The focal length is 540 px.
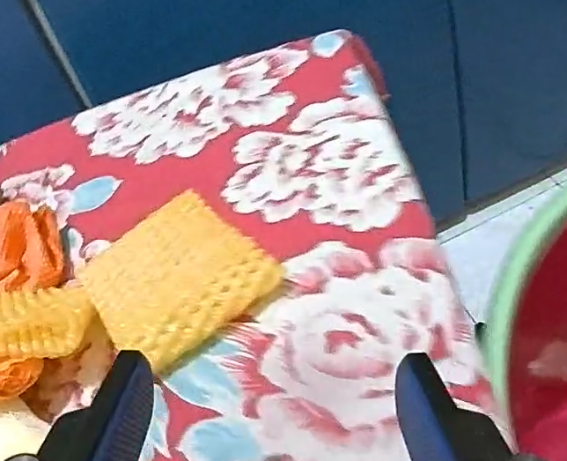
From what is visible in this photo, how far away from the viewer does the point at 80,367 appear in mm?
236

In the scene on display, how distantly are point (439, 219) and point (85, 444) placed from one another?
2.819ft

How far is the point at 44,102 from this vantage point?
1.817 ft

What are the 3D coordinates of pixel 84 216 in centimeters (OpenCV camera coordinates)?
(-12.1, -0.8, 31.5)

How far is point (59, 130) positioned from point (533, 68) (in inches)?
26.41

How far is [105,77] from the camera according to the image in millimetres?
560

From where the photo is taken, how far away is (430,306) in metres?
0.21

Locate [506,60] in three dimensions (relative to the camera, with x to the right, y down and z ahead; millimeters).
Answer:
(326, -246, 714)

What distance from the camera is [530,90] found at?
0.76m

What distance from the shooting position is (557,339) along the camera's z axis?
1.004 ft

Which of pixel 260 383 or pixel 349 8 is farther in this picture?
pixel 349 8

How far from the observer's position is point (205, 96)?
373mm

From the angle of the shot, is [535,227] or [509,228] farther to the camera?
[509,228]

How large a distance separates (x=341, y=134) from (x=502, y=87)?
1.827ft

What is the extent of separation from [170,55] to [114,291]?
1.301 ft

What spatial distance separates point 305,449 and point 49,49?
505 millimetres

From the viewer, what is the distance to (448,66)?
69.1 cm

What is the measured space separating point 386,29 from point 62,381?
558mm

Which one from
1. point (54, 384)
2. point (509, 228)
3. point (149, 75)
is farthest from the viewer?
point (509, 228)

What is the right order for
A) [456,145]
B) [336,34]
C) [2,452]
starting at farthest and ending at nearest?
1. [456,145]
2. [336,34]
3. [2,452]

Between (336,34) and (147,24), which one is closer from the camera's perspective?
(336,34)

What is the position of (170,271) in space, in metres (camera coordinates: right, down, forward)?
(-0.052, 0.019, 0.243)

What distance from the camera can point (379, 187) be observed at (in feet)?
0.86
